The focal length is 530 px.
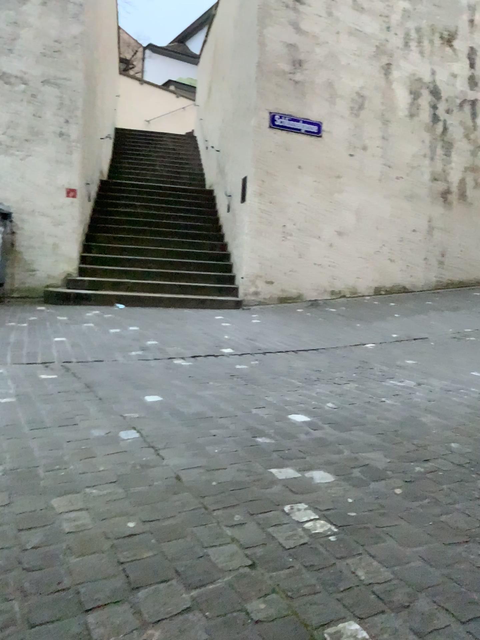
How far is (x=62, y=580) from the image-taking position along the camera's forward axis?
4.06ft

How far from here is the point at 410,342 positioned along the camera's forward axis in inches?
195

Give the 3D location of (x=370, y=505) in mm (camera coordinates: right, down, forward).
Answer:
(419, 615, 1705)

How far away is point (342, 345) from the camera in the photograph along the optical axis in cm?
475

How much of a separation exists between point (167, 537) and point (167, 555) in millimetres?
83

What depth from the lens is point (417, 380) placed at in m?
3.52

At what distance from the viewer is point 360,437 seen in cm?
234

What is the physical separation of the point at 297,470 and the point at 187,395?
1.10 meters

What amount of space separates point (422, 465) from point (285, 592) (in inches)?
40.2

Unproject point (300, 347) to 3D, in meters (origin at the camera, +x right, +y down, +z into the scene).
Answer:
(0.52, 0.30, 4.56)

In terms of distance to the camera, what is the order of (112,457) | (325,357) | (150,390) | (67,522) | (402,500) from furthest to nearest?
(325,357)
(150,390)
(112,457)
(402,500)
(67,522)

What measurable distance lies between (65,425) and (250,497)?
100 cm

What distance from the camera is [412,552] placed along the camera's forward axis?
1442 mm

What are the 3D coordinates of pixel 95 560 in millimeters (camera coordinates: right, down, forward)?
(-355, 610, 1314)

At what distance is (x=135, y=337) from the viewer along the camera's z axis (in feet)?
15.9

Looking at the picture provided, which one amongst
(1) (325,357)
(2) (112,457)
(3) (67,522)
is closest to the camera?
(3) (67,522)

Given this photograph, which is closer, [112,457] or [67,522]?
[67,522]

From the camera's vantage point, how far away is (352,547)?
1446 mm

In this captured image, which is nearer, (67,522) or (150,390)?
(67,522)

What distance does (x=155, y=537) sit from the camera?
1.43m

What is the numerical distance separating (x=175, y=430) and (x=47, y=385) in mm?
1093

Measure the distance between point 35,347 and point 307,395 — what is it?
235 centimetres
